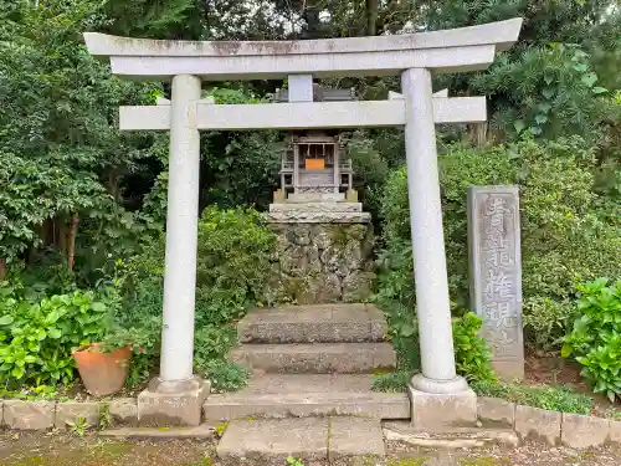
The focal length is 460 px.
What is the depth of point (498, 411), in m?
3.634
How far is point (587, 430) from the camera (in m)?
3.490
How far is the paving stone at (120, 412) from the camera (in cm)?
371.3
